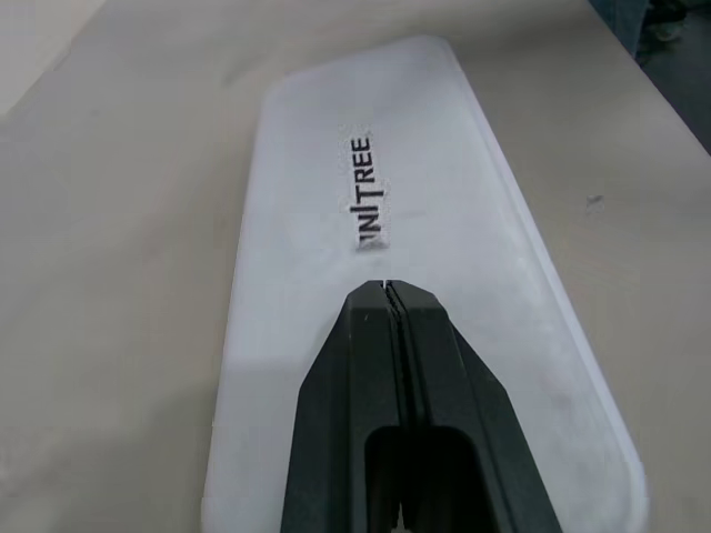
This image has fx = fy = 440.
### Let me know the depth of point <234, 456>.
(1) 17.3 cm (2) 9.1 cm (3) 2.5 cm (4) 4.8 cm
2

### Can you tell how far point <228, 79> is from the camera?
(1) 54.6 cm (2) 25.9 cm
2

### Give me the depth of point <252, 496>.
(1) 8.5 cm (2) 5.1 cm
1

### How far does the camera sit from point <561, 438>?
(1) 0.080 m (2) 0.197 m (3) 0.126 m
1

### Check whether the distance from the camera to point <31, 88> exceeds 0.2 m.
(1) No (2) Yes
2

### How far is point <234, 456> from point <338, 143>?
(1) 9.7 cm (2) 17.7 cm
1

